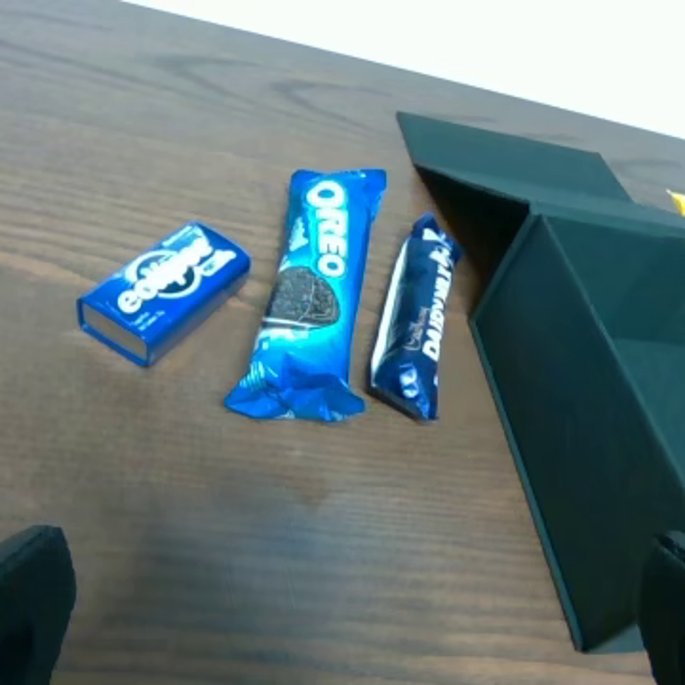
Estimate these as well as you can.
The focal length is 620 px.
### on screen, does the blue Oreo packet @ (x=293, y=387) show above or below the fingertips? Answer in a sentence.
In the photo, the blue Oreo packet @ (x=293, y=387) is above the fingertips.

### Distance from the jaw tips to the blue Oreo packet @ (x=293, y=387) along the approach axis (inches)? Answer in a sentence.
The along-axis distance from the fingertips to the blue Oreo packet @ (x=293, y=387) works out to 6 inches.

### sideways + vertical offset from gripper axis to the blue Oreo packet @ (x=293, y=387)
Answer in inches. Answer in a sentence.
To center the blue Oreo packet @ (x=293, y=387) on the tool axis, the gripper moves 1 inch to the left and 2 inches down.

